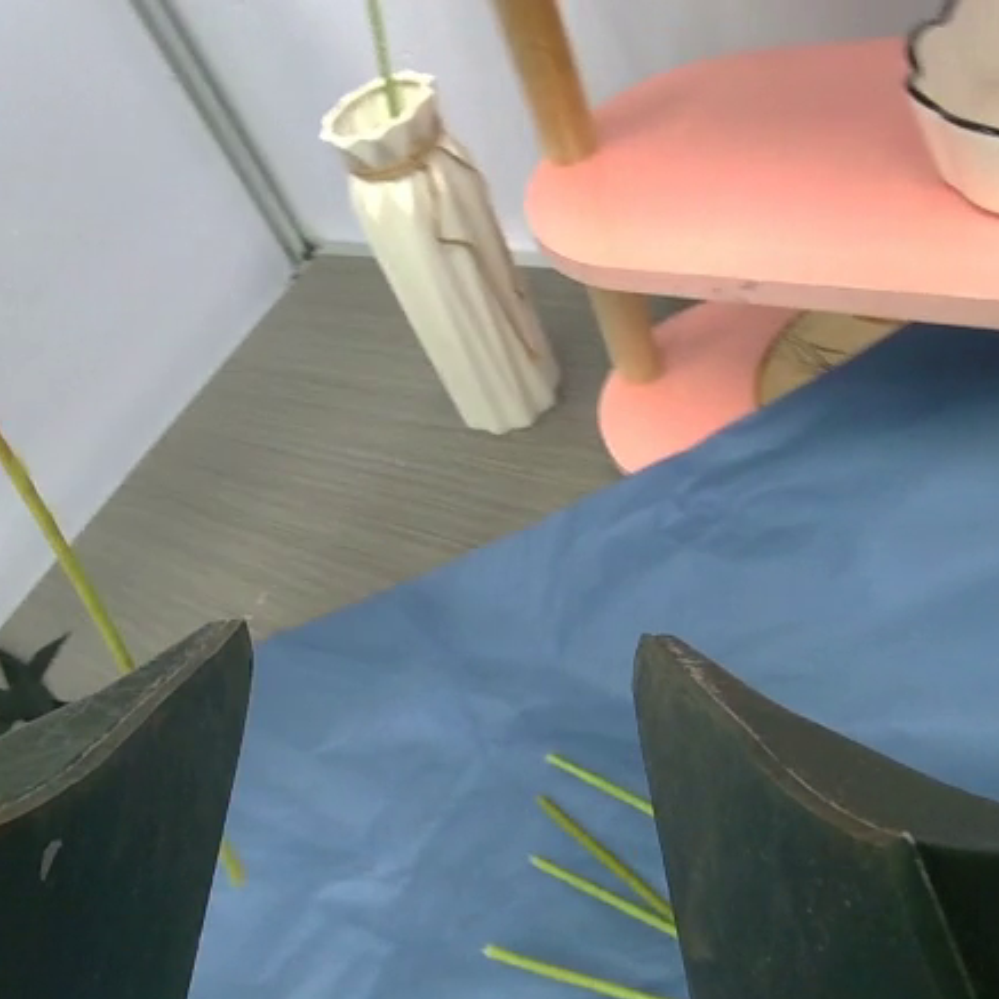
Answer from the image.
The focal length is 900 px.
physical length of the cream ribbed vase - 24.6 cm
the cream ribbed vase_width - 7.6 cm
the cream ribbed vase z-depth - 51.5 cm
